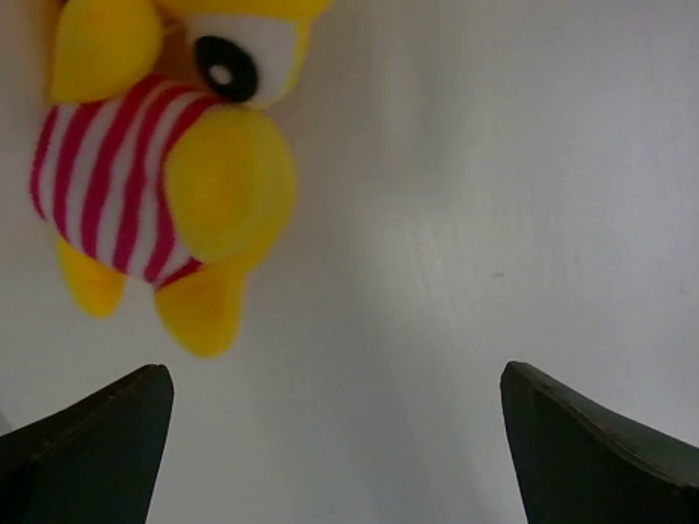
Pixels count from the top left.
<question>Which direction, right or left, do you sweep the yellow stuffed toy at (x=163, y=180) to get it closer to the gripper, as the camera sees it?</question>
<answer>right</answer>
<question>If this photo were printed across a two-page spread, which page would the yellow stuffed toy be on, right or left?</question>
<answer>left</answer>
